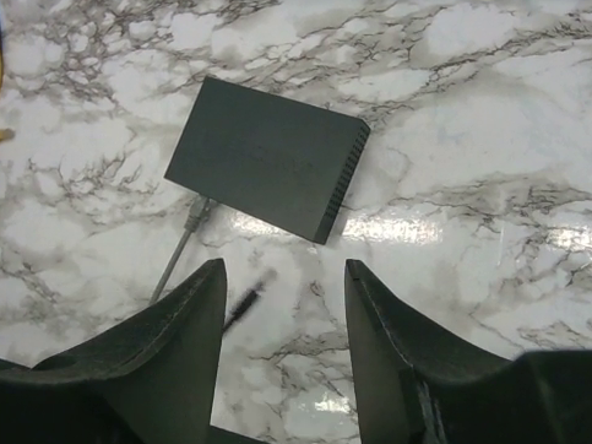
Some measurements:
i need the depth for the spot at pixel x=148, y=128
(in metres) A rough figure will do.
about 0.48 metres

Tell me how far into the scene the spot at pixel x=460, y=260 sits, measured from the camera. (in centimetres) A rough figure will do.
about 34 centimetres

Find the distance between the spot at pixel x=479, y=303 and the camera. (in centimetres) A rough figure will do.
about 33 centimetres

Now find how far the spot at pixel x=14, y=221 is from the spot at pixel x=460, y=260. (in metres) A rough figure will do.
about 0.48 metres

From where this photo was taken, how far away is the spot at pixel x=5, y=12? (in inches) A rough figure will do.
about 24 inches

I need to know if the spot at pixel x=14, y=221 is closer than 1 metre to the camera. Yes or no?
yes

